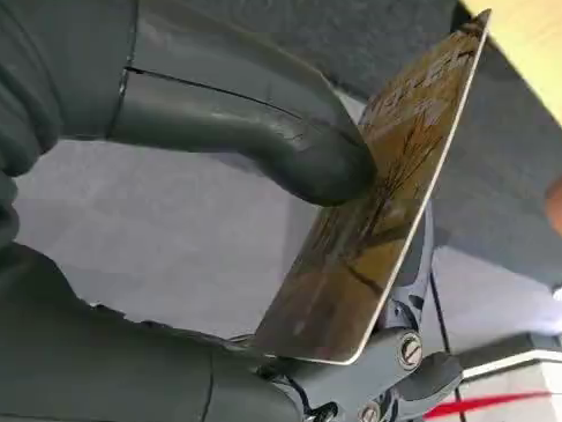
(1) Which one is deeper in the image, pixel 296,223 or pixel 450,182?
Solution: Pixel 450,182
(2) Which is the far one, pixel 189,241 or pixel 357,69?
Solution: Pixel 189,241
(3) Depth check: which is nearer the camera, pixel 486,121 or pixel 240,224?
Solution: Pixel 486,121
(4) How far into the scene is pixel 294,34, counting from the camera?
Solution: Around 1.28 meters
